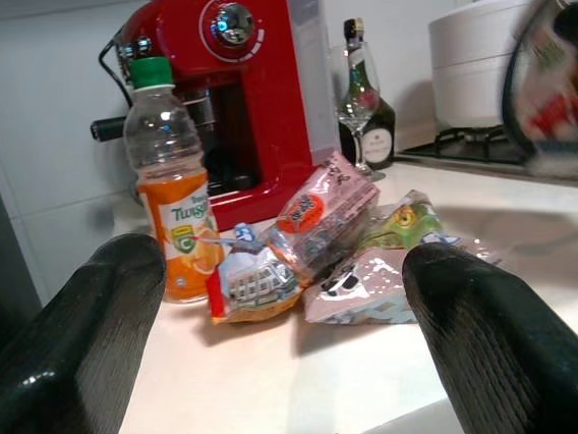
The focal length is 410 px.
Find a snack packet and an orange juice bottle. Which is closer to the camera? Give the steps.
Snack packet: at (288, 239), depth ≈ 25.2 cm
Orange juice bottle: at (171, 223), depth ≈ 30.8 cm
Comparison: 25.2 < 30.8
Closer to the camera: snack packet
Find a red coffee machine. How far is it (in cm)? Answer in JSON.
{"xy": [253, 82], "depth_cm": 48.7}
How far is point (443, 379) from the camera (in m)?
0.085
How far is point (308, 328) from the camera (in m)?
0.247
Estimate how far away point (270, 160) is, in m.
0.511
